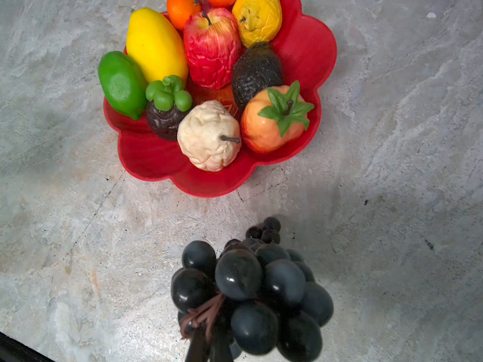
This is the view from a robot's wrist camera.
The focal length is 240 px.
[request] To drag the red flower-shaped fruit bowl at x=152, y=158 away from the centre of the photo, which way should it be pulled, left or right?
[reply] left
[request] With y measured downward from the top of the image, whose center has the lower y number, the lemon at x=258, y=13 or the avocado at x=258, y=68?
[reply] the lemon
